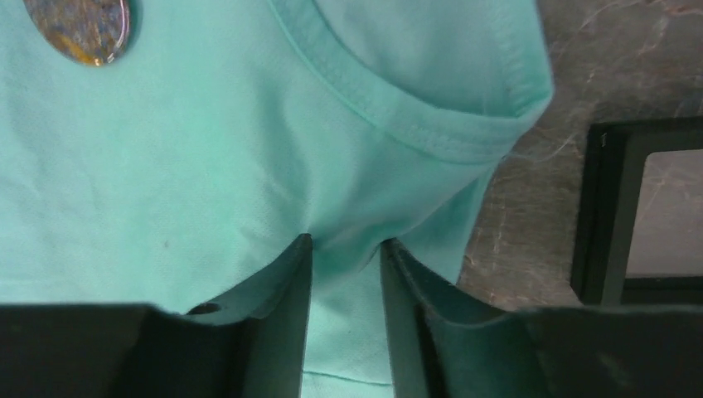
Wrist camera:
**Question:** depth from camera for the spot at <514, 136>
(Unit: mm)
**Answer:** 125 mm

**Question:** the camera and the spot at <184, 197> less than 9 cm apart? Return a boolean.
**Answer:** False

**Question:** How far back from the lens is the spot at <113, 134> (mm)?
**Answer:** 149 mm

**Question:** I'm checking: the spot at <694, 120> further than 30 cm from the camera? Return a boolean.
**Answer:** False

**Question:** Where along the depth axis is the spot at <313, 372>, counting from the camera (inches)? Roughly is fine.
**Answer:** 7 in

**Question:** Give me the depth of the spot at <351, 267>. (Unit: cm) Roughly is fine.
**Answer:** 15 cm

